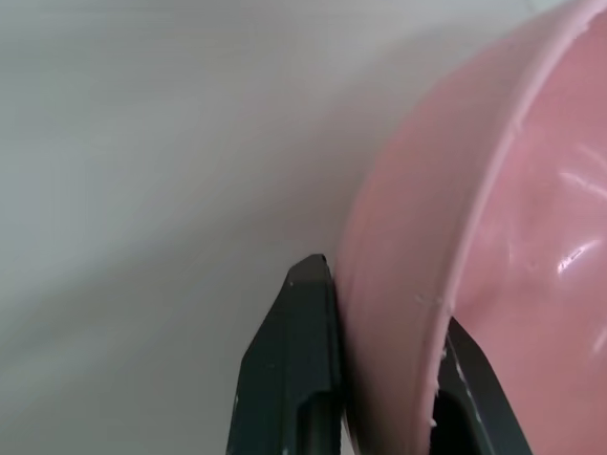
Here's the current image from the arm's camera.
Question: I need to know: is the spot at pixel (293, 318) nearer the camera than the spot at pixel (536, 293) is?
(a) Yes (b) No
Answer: (a) Yes

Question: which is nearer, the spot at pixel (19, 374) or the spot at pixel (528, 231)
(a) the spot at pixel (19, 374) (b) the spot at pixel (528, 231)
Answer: (a) the spot at pixel (19, 374)

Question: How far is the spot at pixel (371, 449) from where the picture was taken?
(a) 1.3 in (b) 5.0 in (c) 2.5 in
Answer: (c) 2.5 in

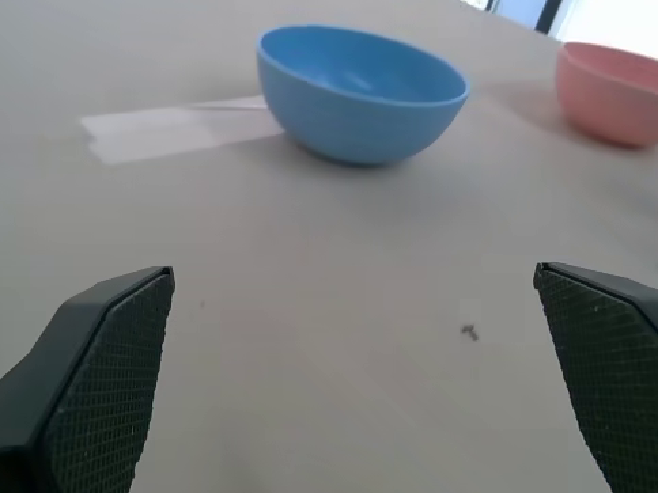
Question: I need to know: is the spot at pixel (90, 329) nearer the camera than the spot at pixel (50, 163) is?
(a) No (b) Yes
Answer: (b) Yes

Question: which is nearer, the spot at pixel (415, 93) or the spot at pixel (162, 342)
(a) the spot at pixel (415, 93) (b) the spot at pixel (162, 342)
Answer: (b) the spot at pixel (162, 342)

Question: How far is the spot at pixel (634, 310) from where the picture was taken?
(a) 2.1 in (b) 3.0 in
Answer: (b) 3.0 in

